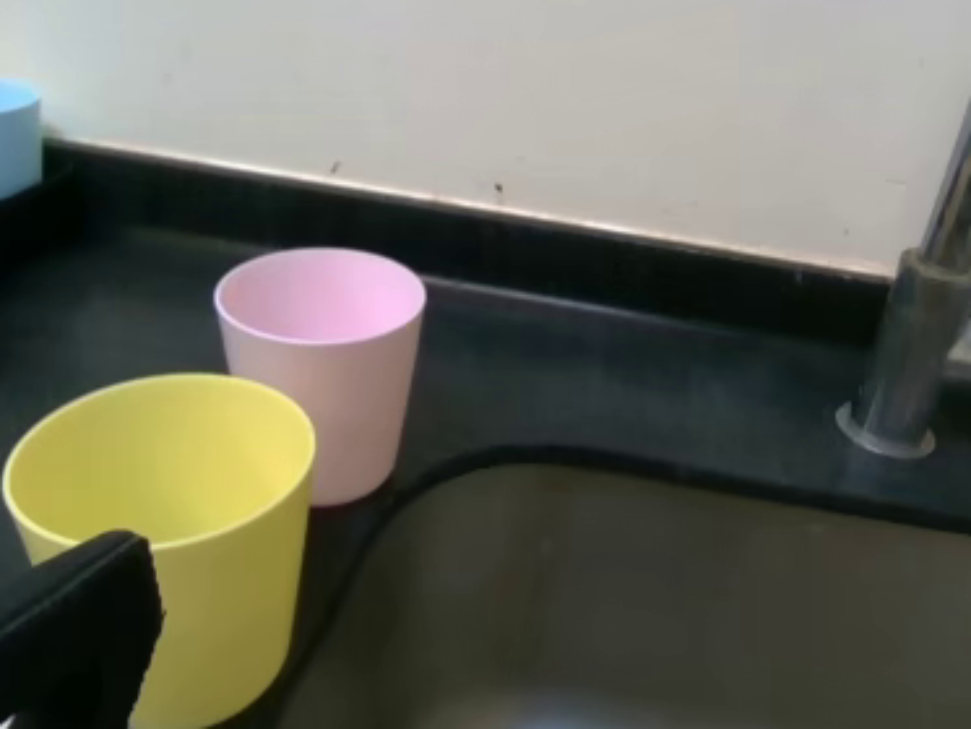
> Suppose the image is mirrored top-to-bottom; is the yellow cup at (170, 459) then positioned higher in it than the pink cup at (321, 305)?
yes
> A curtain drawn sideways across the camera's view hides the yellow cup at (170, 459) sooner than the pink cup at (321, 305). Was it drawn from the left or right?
left
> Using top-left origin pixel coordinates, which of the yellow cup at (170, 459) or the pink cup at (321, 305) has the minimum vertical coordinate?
the pink cup
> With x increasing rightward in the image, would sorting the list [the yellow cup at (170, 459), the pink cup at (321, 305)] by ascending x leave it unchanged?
yes
